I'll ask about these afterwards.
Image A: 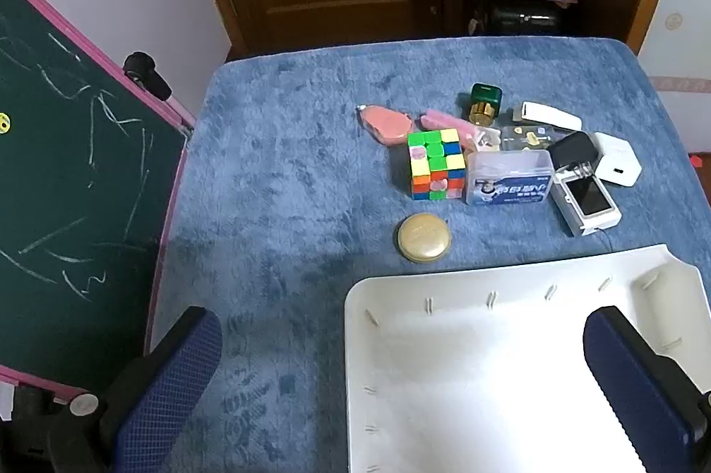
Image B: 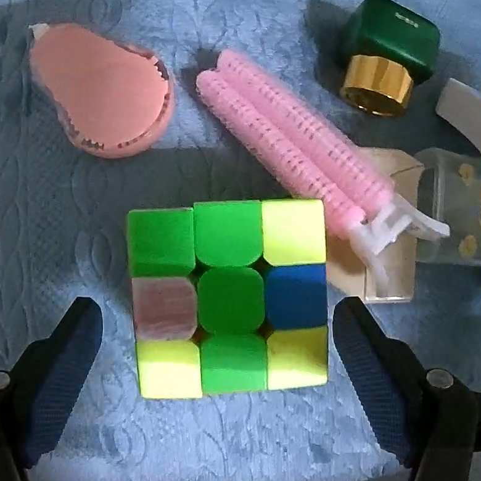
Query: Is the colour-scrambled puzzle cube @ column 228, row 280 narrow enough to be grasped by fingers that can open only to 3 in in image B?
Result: Yep
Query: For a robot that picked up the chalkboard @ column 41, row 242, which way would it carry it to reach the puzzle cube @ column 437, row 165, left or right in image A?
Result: right
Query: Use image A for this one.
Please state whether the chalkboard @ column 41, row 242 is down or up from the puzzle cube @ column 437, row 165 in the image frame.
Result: down
